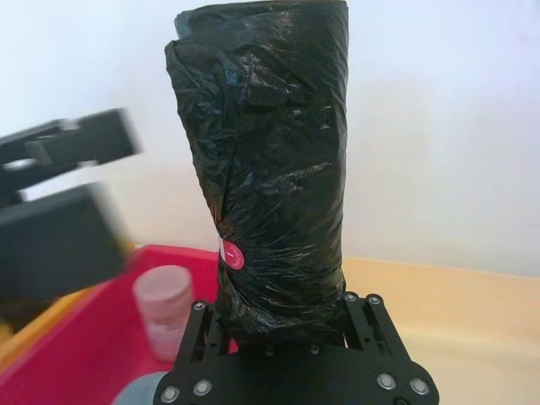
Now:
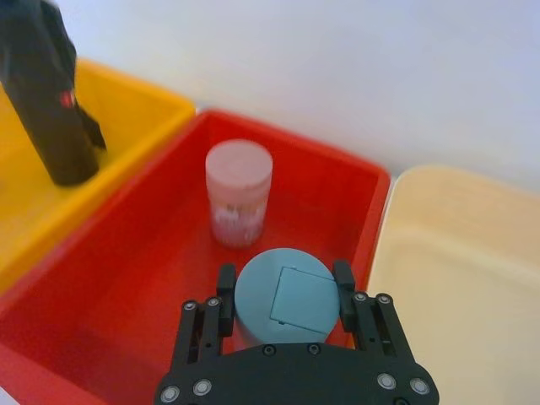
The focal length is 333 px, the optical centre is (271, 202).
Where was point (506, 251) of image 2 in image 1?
[414, 316]
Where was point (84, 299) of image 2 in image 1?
out of view
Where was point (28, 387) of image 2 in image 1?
out of view
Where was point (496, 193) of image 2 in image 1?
[381, 268]
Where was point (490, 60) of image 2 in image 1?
[349, 173]
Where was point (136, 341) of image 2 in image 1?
out of view
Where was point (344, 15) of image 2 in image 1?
hidden
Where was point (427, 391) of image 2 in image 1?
on the gripper
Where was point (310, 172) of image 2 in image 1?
hidden
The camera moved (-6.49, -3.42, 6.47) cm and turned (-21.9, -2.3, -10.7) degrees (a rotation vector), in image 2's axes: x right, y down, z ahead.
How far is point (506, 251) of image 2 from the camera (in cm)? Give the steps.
In image 1: (414, 316)
Lens distortion: small
With the camera's turn undone = (414, 316) rotated by (21.9, 2.3, 10.7) degrees = (409, 210)
Disparity in x = 409 - 506 = -97 px
Pixels from centre = 409 - 271 = 138 px
Depth = (focal length · move right - pixels from centre · move ahead) / disparity = (333 · (-6.49) - 138 · 6.47) / (-97) = (-2161.17 - 892.86) / (-97) = -3054.03 / (-97) = 31.5 cm
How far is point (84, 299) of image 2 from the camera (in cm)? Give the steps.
In image 1: out of view, so can't triangulate
Depth ≈ 23.1 cm
